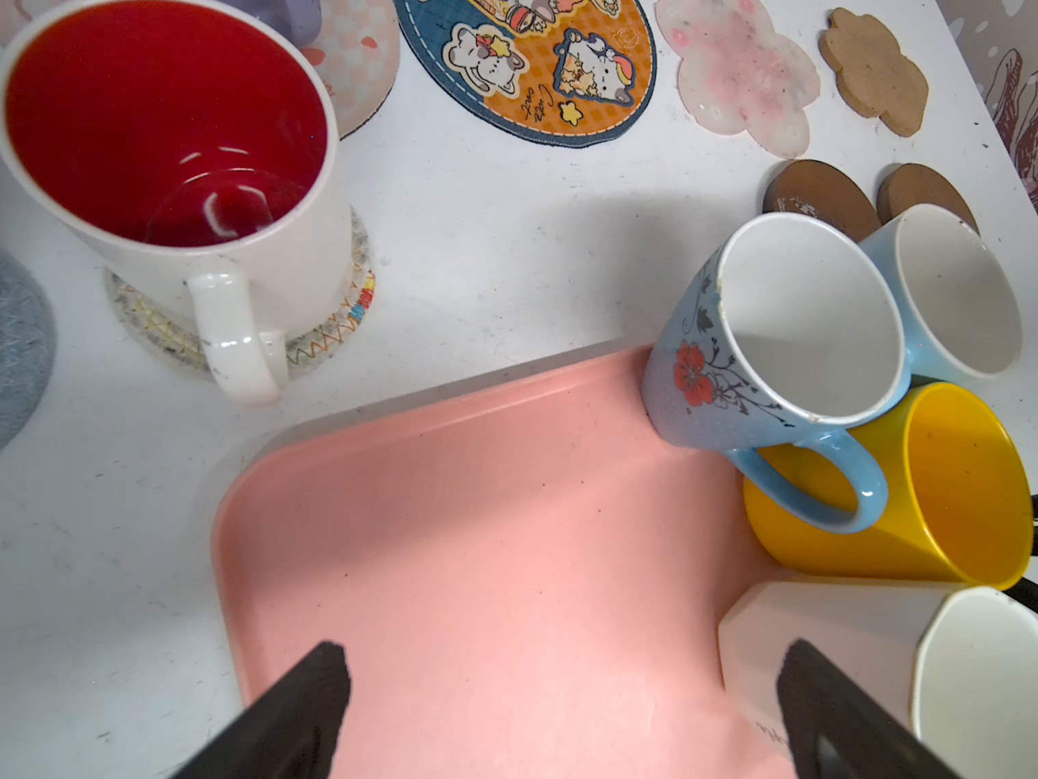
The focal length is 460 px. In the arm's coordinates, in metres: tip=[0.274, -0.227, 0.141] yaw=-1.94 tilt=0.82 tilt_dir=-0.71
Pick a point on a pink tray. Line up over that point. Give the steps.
Pink tray: at (528, 555)
Spot straight below the gripper: (466, 598)
Gap right in the image ≈ 0.030 m
Gap up in the image ≈ 0.018 m
Image right, in the arm's axes = (cos(yaw), sin(yaw)) = (cos(-1.94), sin(-1.94)) = (-0.361, -0.933)
Image up, in the arm's axes = (-sin(yaw), cos(yaw)) = (0.933, -0.361)
Move = gap right · image right + gap up · image up = 0.030 · (-0.361, -0.933) + 0.018 · (0.933, -0.361) = (0.006, -0.034) m
Goal = tip + move = (0.274, -0.227) + (0.006, -0.034) = (0.280, -0.261) m
Length of the move = √(0.006² + (-0.034)²) = 0.035 m
Lined up already (within 0.02 m)? 0.035 ≥ 0.02, so no
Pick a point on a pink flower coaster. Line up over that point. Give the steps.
Pink flower coaster: at (747, 78)
Spot straight below the gripper: (466, 598)
Gap right in the image ≈ 0.199 m
Gap up in the image ≈ 0.351 m
Image right, in the arm's axes = (cos(yaw), sin(yaw)) = (cos(-1.94), sin(-1.94)) = (-0.361, -0.933)
Image up, in the arm's axes = (-sin(yaw), cos(yaw)) = (0.933, -0.361)
Move = gap right · image right + gap up · image up = 0.199 · (-0.361, -0.933) + 0.351 · (0.933, -0.361) = (0.256, -0.312) m
Goal = tip + move = (0.274, -0.227) + (0.256, -0.312) = (0.530, -0.539) m
Length of the move = √(0.256² + (-0.312)²) = 0.404 m
Lined up already (within 0.02 m)? 0.404 ≥ 0.02, so no
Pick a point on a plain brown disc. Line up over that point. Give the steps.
Plain brown disc: at (815, 192)
Spot straight below the gripper: (466, 598)
Gap right in the image ≈ 0.243 m
Gap up in the image ≈ 0.259 m
Image right, in the arm's axes = (cos(yaw), sin(yaw)) = (cos(-1.94), sin(-1.94)) = (-0.361, -0.933)
Image up, in the arm's axes = (-sin(yaw), cos(yaw)) = (0.933, -0.361)
Move = gap right · image right + gap up · image up = 0.243 · (-0.361, -0.933) + 0.259 · (0.933, -0.361) = (0.154, -0.320) m
Goal = tip + move = (0.274, -0.227) + (0.154, -0.320) = (0.428, -0.547) m
Length of the move = √(0.154² + (-0.320)²) = 0.355 m
Lined up already (within 0.02 m)? 0.355 ≥ 0.02, so no
